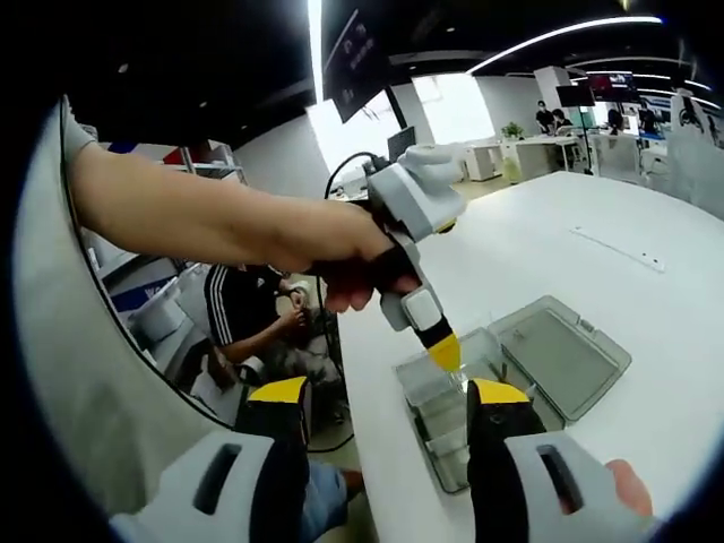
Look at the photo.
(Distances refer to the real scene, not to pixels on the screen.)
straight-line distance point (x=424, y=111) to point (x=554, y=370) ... 478.4 cm.
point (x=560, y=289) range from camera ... 31.3 cm.
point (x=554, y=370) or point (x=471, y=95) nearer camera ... Point (x=554, y=370).
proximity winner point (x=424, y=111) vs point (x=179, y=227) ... Point (x=179, y=227).
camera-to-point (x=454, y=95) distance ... 355.3 cm.
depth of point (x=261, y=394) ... 8.5 cm.
